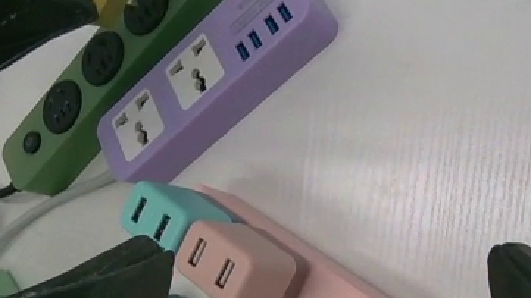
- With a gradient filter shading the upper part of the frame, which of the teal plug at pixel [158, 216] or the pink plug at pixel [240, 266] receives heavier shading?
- The teal plug.
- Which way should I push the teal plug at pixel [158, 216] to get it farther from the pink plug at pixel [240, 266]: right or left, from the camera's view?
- Left.
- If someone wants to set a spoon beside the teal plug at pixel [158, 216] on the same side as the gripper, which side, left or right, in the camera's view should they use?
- Right.
